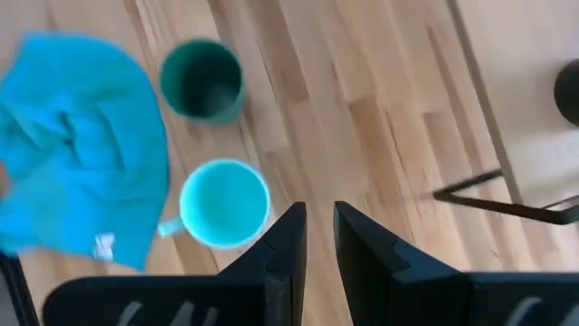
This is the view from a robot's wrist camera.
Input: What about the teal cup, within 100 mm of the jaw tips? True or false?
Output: false
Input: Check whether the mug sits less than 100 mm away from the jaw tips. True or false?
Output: false
